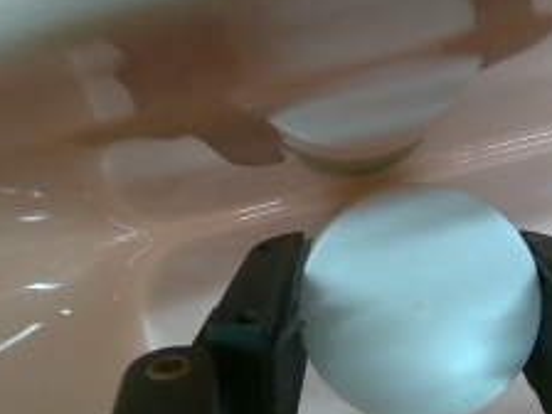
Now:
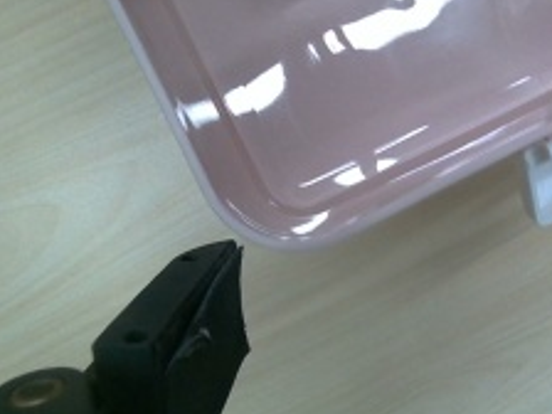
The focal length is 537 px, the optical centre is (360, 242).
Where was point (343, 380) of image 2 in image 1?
out of view
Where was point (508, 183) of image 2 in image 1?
out of view
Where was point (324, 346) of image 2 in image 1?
out of view
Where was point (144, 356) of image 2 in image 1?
on the gripper
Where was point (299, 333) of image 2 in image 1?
out of view
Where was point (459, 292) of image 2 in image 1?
out of view
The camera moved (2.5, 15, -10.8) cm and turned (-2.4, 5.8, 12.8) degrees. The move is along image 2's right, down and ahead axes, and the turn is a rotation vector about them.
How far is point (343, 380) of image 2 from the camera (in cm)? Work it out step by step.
In image 1: out of view, so can't triangulate
Depth ~ 27.9 cm
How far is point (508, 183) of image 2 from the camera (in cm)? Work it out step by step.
In image 1: out of view, so can't triangulate
Depth ~ 27.7 cm
